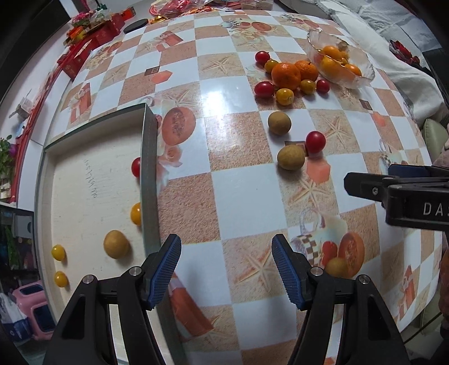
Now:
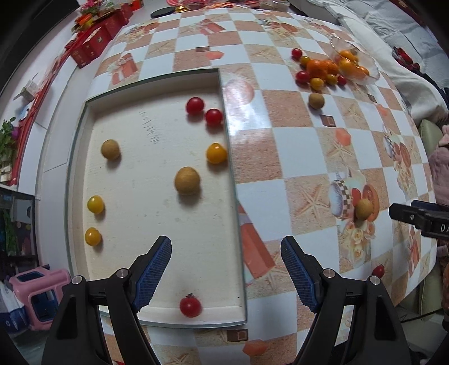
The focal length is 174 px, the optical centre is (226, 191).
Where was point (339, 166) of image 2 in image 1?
[306, 215]
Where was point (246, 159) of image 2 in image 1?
[177, 216]
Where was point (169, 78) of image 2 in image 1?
[103, 122]
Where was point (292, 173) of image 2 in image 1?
[233, 233]
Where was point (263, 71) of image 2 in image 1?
[213, 89]
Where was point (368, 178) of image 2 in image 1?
[351, 223]
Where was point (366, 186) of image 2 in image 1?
[347, 235]
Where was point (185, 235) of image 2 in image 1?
hidden
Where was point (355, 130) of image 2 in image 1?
[338, 156]
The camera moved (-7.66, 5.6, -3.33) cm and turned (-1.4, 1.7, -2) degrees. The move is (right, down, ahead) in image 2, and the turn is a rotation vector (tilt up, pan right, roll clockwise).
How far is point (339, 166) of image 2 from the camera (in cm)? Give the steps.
Same point in image 1: (306, 215)
Lens distortion: too large to triangulate
Estimated depth: about 19.5 cm
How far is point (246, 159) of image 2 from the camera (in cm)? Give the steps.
Same point in image 1: (177, 216)
Lens distortion: small
With the camera's turn undone = (177, 216) rotated by (1.4, -1.7, 2) degrees = (171, 210)
Parallax in x = 171 - 246 = -75 px
Pixels from centre = 171 - 226 = -55 px
Depth = (focal length * move right - pixels from centre * move ahead) / parallax = (174 * (-7.66) - (-55) * (-3.33)) / (-75) = (-1332.84 - 183.15) / (-75) = -1515.99 / (-75) = 20.2 cm
